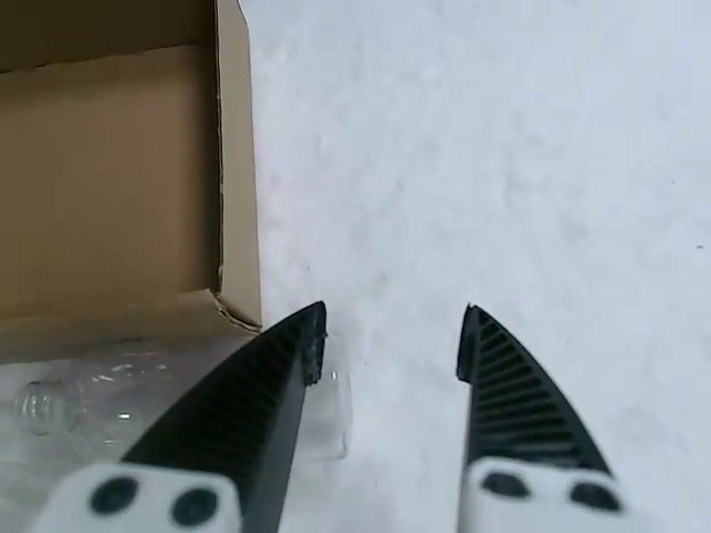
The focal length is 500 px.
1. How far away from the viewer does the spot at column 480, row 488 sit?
Somewhere near 7.7 cm.
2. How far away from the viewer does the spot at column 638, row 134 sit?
Somewhere near 21.7 cm.
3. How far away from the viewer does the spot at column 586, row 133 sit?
Somewhere near 21.9 cm.
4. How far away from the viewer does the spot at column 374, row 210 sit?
Somewhere near 21.3 cm.
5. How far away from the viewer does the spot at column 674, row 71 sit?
Somewhere near 22.6 cm.
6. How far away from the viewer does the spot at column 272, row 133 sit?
Somewhere near 23.1 cm.
